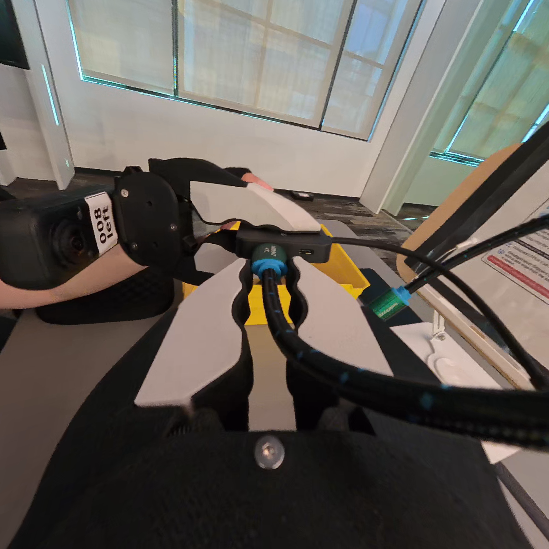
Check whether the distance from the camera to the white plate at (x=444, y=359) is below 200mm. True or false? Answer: false
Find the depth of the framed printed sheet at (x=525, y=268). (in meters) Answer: 0.302m
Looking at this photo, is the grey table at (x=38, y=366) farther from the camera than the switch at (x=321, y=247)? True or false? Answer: true
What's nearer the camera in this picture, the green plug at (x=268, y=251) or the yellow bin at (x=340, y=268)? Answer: the green plug
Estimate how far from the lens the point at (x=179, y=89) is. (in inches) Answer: 90.1in
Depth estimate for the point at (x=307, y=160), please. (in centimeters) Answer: 302.5cm
